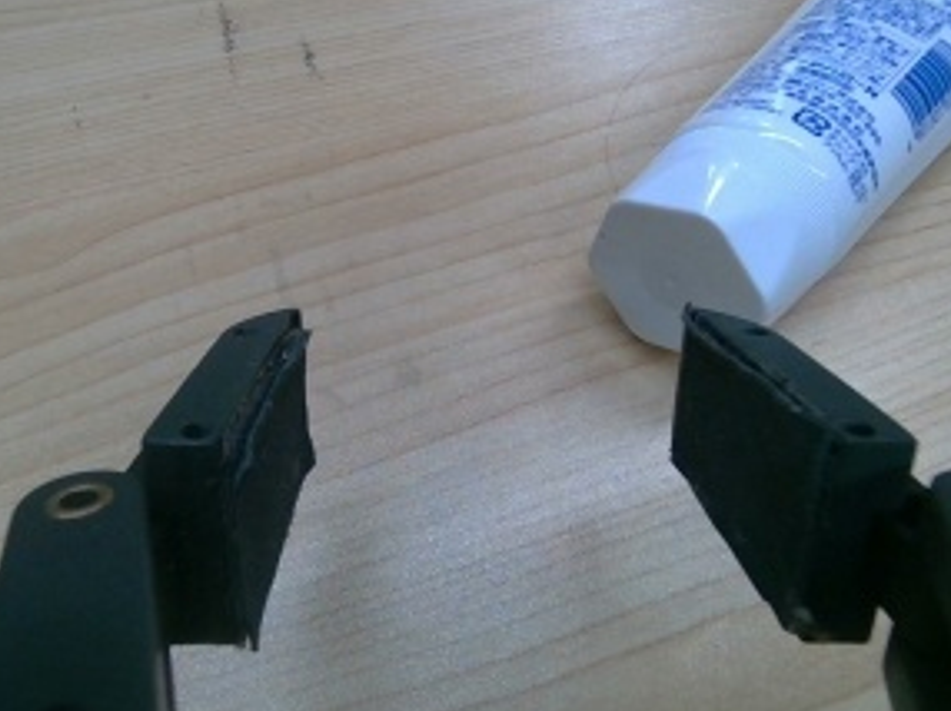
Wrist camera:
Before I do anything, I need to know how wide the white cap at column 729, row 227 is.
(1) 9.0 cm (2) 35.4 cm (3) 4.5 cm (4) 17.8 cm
3
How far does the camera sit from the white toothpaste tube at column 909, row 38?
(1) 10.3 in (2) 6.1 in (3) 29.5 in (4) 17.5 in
2
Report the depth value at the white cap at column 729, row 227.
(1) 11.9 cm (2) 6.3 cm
1
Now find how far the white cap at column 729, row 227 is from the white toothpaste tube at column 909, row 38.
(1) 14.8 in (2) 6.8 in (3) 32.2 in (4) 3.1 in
4
